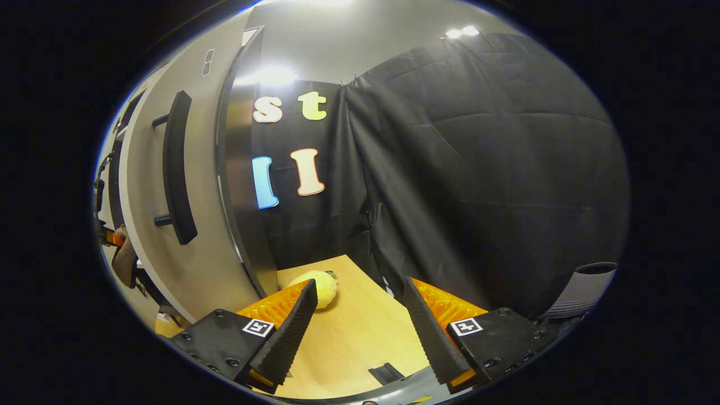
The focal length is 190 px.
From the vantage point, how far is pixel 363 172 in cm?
101.1

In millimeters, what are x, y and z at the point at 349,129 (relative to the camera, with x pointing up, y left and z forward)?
(546, 73, 1019)

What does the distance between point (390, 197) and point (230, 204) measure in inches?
27.99

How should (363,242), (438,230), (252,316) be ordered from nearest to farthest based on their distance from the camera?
(252,316) → (438,230) → (363,242)

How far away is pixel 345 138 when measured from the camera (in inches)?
40.64

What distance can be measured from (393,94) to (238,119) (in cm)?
74.1

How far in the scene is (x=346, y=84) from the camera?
105.0cm

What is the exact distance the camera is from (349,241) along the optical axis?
3.548ft

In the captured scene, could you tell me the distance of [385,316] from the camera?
1.535 feet

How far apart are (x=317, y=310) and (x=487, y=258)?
0.67 meters

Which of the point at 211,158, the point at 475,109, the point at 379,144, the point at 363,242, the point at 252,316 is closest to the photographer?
the point at 252,316

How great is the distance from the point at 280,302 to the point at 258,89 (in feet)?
3.96

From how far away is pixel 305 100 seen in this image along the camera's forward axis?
92.8 cm

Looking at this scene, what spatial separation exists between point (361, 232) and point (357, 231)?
0.089 feet

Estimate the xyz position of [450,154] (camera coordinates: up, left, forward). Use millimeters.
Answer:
(224, -341, 593)

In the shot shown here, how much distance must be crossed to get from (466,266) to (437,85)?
2.872 ft

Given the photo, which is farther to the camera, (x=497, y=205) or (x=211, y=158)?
(x=497, y=205)

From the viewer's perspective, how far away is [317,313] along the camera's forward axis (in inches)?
19.52

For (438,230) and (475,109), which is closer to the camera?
(475,109)

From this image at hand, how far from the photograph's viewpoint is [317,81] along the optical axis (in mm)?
970

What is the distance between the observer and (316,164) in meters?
1.00

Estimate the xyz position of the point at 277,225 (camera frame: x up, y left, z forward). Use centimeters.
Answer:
(-11.4, 43.6, 85.8)

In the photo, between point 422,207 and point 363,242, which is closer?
point 422,207
